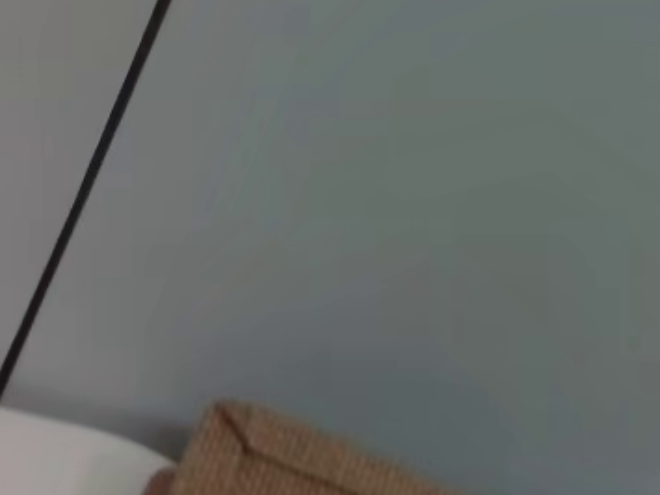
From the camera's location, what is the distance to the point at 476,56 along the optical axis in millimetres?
257

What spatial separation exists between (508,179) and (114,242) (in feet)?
0.324

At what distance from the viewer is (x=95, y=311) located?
0.297m

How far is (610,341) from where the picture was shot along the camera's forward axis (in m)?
0.306

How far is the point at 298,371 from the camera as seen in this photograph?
1.013ft

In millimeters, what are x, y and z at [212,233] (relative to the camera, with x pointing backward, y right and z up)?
(-286, -29, 4)

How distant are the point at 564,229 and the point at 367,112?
0.200 feet

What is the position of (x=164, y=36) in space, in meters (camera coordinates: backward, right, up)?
(-0.254, -0.037, 0.047)

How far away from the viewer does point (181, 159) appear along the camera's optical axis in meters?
0.272

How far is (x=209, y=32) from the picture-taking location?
254 millimetres

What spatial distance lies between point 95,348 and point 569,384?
12.8 centimetres

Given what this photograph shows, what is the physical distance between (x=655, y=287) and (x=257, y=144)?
0.113 meters

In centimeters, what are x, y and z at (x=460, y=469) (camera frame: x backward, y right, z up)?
(-32.8, 3.7, -6.4)

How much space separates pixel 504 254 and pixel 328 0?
8.2 cm

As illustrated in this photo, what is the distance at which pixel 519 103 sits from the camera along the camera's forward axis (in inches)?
10.36

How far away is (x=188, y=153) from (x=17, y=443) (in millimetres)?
86

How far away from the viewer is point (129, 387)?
30.9cm

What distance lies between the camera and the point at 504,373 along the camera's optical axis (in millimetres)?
311
